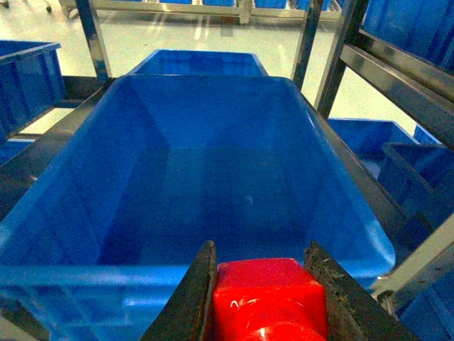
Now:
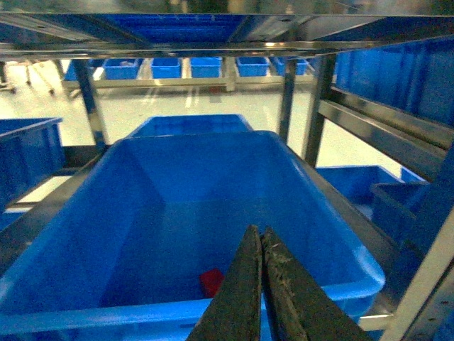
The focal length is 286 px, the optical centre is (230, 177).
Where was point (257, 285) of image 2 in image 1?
on the gripper
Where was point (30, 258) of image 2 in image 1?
[28, 205]
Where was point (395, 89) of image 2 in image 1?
[433, 38]
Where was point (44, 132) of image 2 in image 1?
[41, 59]
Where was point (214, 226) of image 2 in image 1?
[218, 176]
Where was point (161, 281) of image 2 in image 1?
[163, 227]
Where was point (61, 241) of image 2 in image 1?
[61, 187]
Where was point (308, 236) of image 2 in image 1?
[315, 199]
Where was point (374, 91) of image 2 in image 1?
[407, 40]
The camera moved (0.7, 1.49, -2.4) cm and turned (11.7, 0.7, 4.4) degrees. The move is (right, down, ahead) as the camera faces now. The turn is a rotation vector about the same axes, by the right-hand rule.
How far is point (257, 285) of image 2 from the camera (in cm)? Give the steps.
Match in image 1: it moves with the camera, so can't triangulate
Estimated depth ≈ 7.0 cm
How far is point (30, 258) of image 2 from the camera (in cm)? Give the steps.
Match in image 1: (28, 205)
Lens distortion: small
Corrected for the turn = (28, 205) rotated by (-11.7, -0.7, -4.4) degrees = (18, 283)
Shift in y = 283 − 258 = 25 px
Pixels from centre = 283 − 177 = 106 px
Depth = (focal length × move down − pixels from centre × move ahead) / shift = (286 × 1.49 − 106 × (-2.4)) / 25 = (426.14 − (-254.4)) / 25 = 680.54 / 25 = 27.2 cm
